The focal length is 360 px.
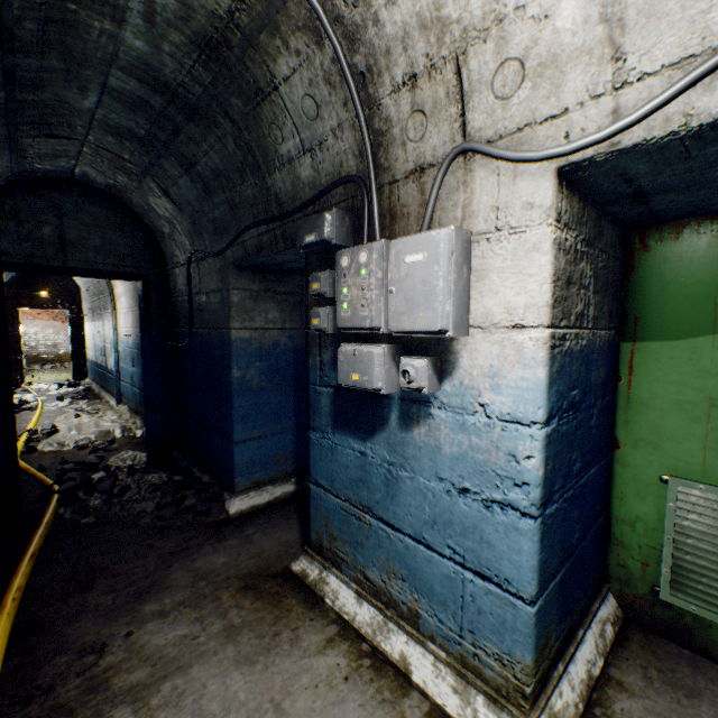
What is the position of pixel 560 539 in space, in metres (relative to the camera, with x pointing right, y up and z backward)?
(0.82, -0.73, -1.46)

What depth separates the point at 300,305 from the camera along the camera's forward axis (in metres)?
3.48

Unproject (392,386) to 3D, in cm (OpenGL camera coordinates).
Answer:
(15, -12, -163)

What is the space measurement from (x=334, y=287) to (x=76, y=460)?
439 cm

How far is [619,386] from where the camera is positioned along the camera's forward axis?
1.93m

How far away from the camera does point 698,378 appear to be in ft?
5.58

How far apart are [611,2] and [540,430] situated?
1244 millimetres

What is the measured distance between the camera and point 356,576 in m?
2.01

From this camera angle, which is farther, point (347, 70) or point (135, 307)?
point (135, 307)

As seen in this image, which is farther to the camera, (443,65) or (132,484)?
(132,484)

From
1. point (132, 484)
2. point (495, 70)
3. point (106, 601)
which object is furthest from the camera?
point (132, 484)

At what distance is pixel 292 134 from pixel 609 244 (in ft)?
5.65

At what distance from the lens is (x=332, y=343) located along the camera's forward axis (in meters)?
2.05

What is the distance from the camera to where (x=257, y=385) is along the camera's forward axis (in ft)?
10.6

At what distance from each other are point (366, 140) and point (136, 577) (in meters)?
2.88

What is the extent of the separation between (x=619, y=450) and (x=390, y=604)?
4.80 feet

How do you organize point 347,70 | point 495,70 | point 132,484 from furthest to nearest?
point 132,484, point 347,70, point 495,70

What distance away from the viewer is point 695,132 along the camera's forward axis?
3.14 ft

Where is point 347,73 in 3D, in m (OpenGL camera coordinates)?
(-0.05, 1.21, -1.52)

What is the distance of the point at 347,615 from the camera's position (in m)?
1.95

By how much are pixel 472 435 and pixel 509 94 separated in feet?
3.99

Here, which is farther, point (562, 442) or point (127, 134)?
point (127, 134)

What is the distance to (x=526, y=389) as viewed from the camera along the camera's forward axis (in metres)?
1.26
